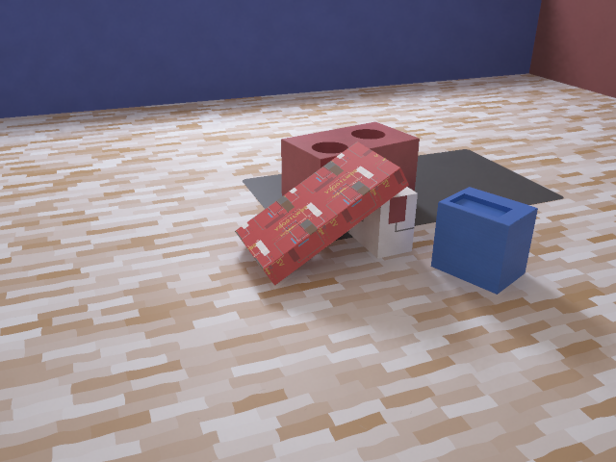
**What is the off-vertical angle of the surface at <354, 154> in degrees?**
60

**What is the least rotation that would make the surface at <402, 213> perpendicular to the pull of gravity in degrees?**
90

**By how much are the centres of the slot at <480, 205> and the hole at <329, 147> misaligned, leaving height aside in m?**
0.18

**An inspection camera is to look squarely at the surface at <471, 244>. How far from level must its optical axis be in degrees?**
0

